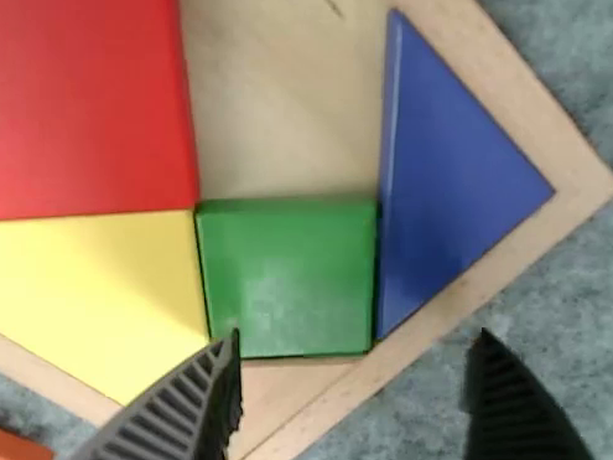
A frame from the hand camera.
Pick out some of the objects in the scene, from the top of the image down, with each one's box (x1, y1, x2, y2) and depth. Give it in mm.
blue triangle block: [376, 11, 554, 337], 113 mm
green square block: [196, 197, 376, 357], 119 mm

